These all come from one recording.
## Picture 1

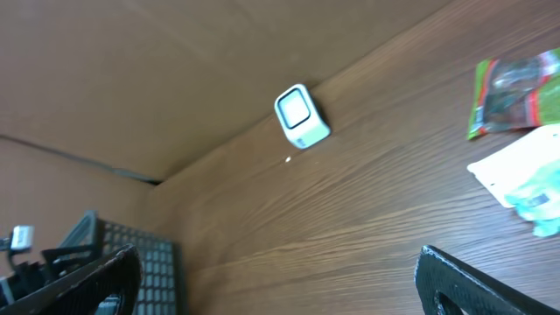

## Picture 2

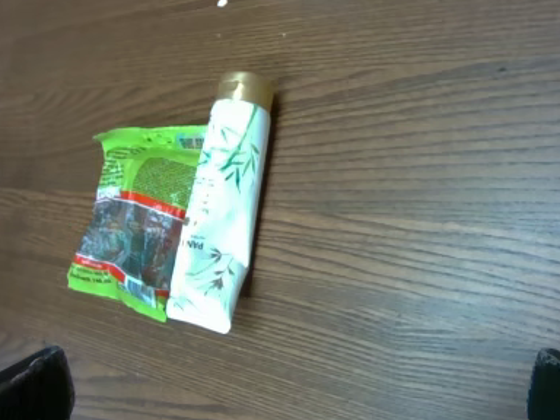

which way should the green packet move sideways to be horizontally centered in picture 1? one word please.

Left.

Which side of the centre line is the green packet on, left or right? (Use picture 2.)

Left.

